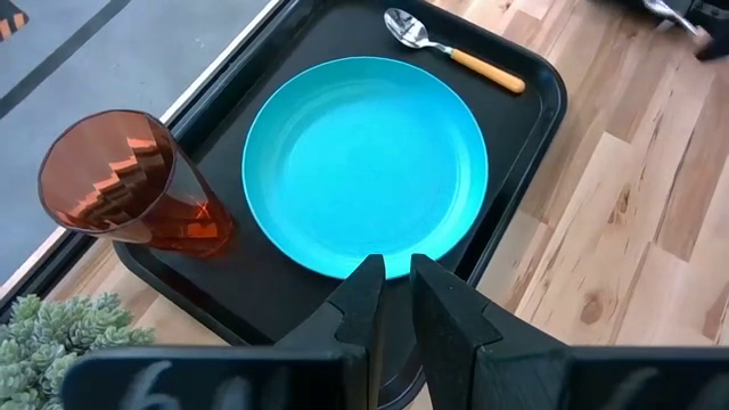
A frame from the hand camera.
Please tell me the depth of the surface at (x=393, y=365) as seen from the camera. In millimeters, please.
349 mm.
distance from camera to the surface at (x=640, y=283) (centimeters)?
38.2 cm.
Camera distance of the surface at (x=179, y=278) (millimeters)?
368 mm.
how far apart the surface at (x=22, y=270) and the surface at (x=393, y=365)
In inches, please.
14.8 in.
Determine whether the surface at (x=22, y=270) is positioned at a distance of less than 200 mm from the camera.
No.
